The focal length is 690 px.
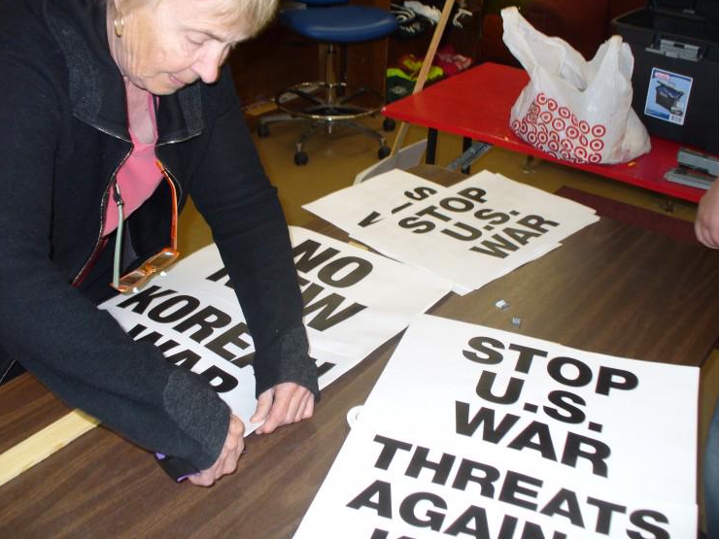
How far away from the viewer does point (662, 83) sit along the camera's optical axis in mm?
1730

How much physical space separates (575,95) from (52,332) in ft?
4.18

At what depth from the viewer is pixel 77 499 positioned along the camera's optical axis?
0.68m

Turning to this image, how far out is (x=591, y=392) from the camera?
0.85 meters

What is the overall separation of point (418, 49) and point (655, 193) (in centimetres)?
196

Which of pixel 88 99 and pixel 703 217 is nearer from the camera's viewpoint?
pixel 88 99

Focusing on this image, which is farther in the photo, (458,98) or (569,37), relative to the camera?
(569,37)

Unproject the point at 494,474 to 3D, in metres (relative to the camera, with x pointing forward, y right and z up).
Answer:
(0.73, 0.14, -0.22)

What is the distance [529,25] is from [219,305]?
1.07 metres

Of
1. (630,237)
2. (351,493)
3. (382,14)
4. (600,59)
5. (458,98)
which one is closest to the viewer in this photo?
(351,493)

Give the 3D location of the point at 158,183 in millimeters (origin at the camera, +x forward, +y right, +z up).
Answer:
(1070, -311, 134)

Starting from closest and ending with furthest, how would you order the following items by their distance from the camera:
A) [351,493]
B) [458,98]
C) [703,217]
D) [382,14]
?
[351,493]
[703,217]
[458,98]
[382,14]

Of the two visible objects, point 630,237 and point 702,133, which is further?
point 702,133

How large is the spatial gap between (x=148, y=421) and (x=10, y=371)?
412 mm

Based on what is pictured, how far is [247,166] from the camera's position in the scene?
1035 millimetres

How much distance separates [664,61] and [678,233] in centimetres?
100

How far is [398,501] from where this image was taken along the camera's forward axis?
70cm

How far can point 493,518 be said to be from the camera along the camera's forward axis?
686 millimetres

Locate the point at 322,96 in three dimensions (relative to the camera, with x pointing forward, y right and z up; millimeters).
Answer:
(4078, -221, 1024)

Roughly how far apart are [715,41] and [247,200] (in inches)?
50.2

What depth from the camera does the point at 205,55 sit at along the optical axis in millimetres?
813

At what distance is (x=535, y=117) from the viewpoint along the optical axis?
1652 mm

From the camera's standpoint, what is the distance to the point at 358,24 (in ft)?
10.4
